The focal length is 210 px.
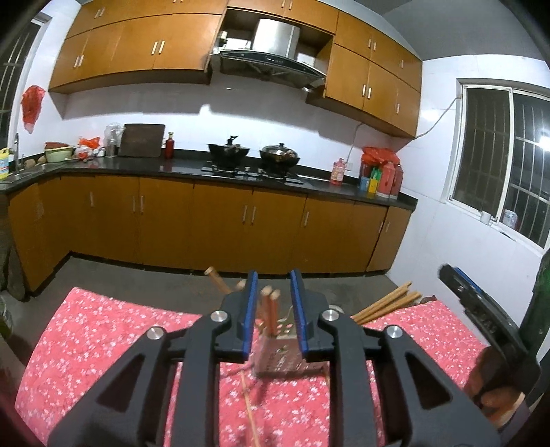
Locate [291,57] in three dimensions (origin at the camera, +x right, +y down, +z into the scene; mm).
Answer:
(135, -1293, 1259)

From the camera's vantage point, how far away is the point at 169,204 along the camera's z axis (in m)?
1.239

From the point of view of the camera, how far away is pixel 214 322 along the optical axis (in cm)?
7.3

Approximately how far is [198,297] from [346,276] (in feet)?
4.357

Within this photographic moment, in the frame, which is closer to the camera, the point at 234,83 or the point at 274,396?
the point at 274,396

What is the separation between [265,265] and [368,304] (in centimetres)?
90.4

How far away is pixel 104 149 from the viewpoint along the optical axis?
1343 mm

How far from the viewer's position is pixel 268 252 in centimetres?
154.7

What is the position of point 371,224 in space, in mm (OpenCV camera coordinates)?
(823, -1, 1668)

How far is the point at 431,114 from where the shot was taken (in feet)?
4.729

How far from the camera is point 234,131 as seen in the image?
66.06 inches

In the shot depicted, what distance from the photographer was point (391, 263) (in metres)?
1.943

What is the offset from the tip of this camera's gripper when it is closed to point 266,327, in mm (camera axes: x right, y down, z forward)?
(-9, 91, 107)

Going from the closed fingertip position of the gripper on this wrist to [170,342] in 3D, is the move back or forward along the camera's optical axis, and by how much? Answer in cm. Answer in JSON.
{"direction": "back", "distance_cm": 6.5}

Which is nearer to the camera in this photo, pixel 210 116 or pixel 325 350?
pixel 325 350

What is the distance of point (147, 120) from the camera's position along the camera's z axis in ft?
4.724

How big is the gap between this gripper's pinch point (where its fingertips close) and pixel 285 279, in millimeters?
1627

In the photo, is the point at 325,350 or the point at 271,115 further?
the point at 271,115

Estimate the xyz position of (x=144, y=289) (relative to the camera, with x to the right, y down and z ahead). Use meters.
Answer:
(-0.887, 0.443, 1.201)

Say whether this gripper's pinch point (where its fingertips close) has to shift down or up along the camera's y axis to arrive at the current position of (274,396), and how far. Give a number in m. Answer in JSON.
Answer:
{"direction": "down", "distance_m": 0.259}

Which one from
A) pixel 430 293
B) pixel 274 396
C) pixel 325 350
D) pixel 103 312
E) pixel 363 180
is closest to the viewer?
pixel 325 350

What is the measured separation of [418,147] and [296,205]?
1.469 m

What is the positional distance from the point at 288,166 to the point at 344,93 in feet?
2.555

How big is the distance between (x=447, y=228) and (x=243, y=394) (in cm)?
189.4

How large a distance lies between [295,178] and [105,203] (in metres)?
1.474

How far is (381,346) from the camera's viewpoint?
2.52 inches

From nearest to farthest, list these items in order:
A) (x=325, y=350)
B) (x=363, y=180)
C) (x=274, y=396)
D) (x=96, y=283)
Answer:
1. (x=325, y=350)
2. (x=274, y=396)
3. (x=96, y=283)
4. (x=363, y=180)
